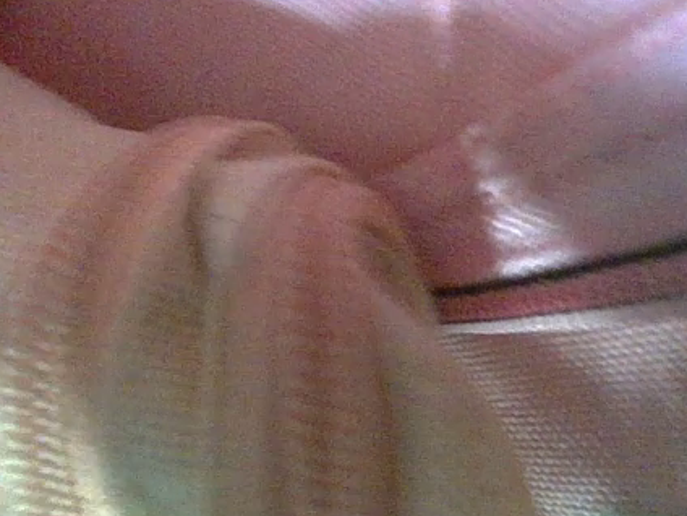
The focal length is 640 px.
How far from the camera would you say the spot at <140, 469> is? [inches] about 3.3 inches
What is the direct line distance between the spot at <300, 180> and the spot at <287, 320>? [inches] about 0.9 inches
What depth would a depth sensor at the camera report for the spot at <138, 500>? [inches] about 3.3 inches
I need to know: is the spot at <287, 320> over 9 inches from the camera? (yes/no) no
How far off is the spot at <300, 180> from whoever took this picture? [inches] about 3.9 inches
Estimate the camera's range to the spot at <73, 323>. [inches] about 3.4 inches
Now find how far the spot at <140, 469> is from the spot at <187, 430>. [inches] about 0.3 inches
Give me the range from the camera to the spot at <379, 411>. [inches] about 3.6 inches
